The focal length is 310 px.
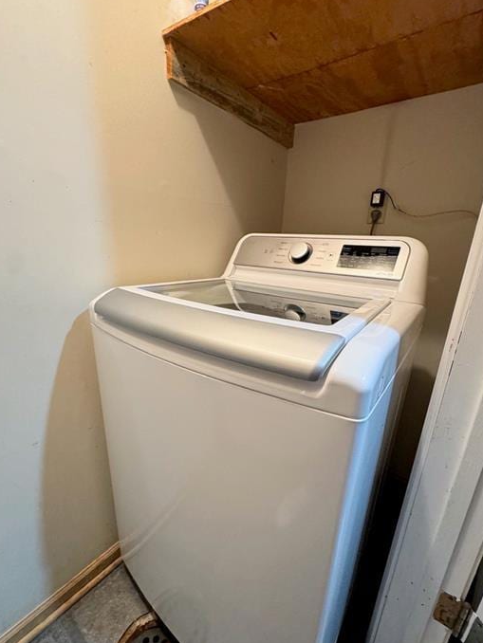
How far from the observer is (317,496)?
0.47 m

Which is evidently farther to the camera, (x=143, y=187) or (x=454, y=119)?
(x=454, y=119)

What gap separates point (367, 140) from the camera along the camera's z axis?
4.43 ft

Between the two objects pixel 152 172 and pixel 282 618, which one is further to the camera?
pixel 152 172

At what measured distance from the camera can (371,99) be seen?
1248 millimetres

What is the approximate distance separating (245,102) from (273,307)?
948mm

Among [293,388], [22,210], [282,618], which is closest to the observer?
[293,388]

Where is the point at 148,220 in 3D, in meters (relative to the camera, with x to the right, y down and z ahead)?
(-0.30, -0.32, 1.02)

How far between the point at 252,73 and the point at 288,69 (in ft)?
0.46

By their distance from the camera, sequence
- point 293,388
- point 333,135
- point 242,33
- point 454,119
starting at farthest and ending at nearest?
point 333,135
point 454,119
point 242,33
point 293,388

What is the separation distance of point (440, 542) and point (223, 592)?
50cm

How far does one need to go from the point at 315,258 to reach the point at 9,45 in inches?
36.8

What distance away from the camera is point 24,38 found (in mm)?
703

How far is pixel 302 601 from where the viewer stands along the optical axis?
539 millimetres

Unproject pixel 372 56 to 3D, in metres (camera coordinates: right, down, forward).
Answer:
(0.41, -0.82, 0.98)

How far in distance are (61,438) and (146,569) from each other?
481 mm

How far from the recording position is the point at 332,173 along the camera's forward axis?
1468 millimetres

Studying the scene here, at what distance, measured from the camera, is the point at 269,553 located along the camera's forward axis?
55cm

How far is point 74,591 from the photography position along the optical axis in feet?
3.28

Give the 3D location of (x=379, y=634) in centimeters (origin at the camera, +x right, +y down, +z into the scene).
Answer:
(37, 85, 78)

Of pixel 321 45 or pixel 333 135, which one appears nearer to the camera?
pixel 321 45

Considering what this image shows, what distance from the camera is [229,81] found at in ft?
3.92

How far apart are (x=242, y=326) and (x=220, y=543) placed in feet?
1.56
